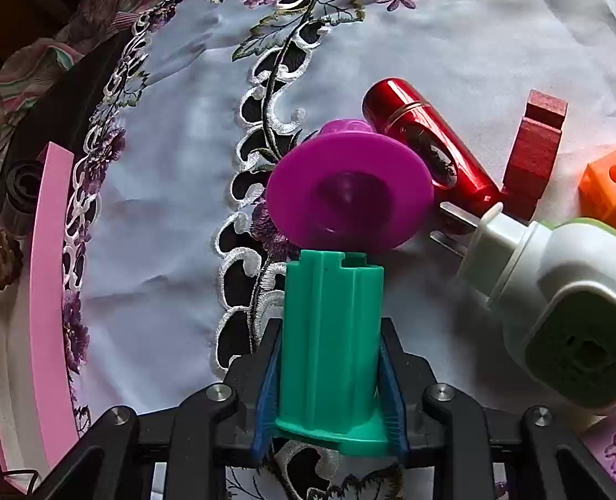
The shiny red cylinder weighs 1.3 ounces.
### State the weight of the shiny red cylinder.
1.3 ounces

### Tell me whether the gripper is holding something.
Yes, it is.

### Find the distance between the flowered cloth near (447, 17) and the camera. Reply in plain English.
From the lens, the flowered cloth near (447, 17) is about 14.9 cm away.

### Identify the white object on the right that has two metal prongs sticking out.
It is an electrical plug-in device.

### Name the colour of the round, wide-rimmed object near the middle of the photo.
It is purple.

